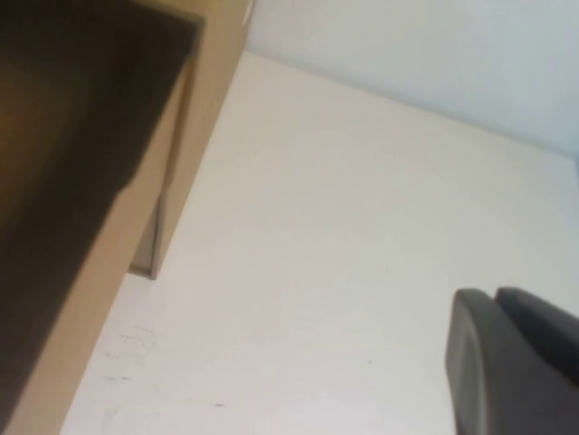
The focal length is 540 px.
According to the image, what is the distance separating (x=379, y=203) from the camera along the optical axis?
61.6cm

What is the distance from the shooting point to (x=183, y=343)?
472mm

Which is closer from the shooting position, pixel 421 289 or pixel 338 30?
pixel 421 289

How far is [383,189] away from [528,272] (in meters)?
0.182

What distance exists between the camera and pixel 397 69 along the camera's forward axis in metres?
0.692

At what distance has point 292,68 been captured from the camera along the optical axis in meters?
0.716

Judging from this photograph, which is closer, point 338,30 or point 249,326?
point 249,326

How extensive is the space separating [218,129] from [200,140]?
0.128 meters

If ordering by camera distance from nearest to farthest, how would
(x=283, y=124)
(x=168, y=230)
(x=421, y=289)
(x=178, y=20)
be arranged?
(x=178, y=20) < (x=168, y=230) < (x=421, y=289) < (x=283, y=124)

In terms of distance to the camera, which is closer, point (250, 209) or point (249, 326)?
point (249, 326)

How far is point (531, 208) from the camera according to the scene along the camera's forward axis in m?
0.667

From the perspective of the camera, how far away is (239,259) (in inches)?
20.98

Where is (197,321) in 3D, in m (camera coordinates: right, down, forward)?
(-0.075, 0.087, 0.487)

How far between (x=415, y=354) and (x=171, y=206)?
266 millimetres

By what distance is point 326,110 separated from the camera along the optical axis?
685mm

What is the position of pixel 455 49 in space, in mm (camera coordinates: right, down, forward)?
(205, -207, 653)

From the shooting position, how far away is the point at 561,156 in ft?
2.419

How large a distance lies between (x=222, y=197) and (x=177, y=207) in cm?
8.5

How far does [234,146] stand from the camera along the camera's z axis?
2.020ft

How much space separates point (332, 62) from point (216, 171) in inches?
9.21

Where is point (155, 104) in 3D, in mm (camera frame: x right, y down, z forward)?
(-65, -61, 279)

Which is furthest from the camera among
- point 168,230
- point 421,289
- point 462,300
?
point 421,289

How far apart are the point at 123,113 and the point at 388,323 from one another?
34.9cm
